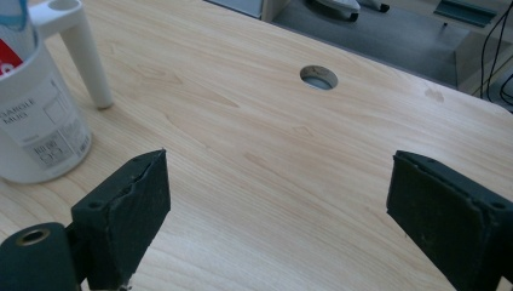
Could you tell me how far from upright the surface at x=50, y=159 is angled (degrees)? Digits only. 3
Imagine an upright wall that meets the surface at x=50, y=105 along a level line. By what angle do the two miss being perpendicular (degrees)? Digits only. 88
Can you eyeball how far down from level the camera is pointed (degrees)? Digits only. 51
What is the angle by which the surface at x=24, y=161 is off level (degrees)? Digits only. 87
